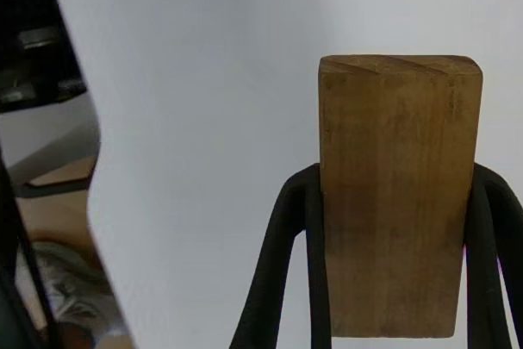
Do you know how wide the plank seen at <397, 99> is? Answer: The span of the plank seen at <397, 99> from edge to edge is 26 mm.
